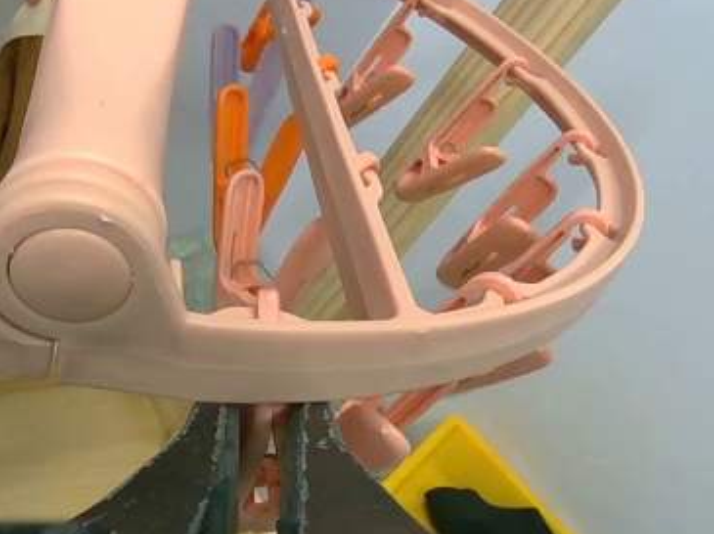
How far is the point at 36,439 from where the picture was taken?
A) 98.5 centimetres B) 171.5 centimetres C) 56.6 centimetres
C
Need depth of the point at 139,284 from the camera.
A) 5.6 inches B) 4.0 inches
B
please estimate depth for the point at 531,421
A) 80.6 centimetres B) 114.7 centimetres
A
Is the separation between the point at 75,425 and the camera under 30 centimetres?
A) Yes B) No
B
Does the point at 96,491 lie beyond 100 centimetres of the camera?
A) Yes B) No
B
